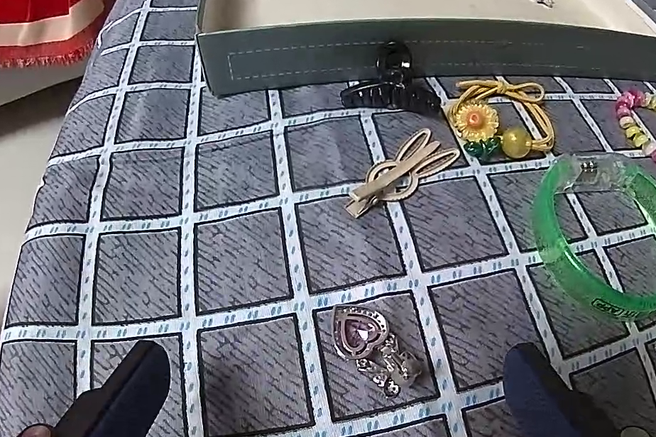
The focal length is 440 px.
Query: Treating the image as a 2D array with row 0 at the bottom, is the beige bunny clip seen at (402, 175) in a higher-numbered row than the heart-shaped crystal clip seen at (368, 344)?
Result: Yes
Query: If a waterline drawn on the image rose steadily from its bottom edge, which of the heart-shaped crystal clip seen at (368, 344) or the beige bunny clip seen at (402, 175) would it reach first?
Result: The heart-shaped crystal clip
Query: In an upside-down mirrored copy of this picture, flipped only top to bottom, which half holds the part of the grey tray seen at (437, 51): left or right?
Result: Right
